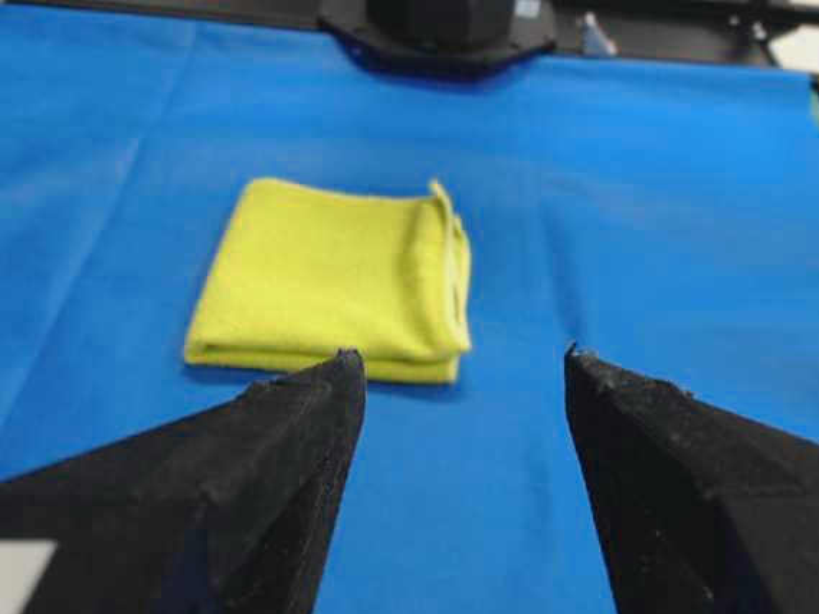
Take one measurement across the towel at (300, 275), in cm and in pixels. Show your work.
True span ~ 14.7 cm
Opposite edges: (209, 270), (469, 285)
Span in the image = sqrt((469 - 209)**2 + (285 - 270)**2) = 260 px
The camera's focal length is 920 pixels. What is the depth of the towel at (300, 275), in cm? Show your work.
Distance = focal length * true span / span in the image = 920 * 14.7 / 260 = 52.0 cm
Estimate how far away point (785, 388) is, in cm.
50.2
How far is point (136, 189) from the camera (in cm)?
58.9
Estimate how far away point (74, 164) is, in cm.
60.3
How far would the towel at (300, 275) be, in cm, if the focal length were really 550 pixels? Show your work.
Distance = focal length * true span / span in the image = 550 * 14.7 / 260 = 31.1 cm
